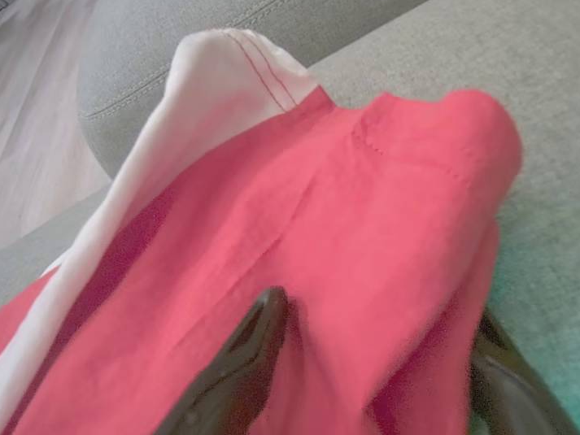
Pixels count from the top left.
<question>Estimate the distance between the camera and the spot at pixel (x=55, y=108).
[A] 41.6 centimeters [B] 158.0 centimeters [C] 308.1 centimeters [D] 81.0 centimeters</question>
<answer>B</answer>
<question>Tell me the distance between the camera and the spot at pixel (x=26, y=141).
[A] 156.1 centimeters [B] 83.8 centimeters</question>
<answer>A</answer>
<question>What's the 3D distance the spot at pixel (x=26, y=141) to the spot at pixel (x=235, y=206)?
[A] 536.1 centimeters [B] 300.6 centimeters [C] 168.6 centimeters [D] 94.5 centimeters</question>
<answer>C</answer>
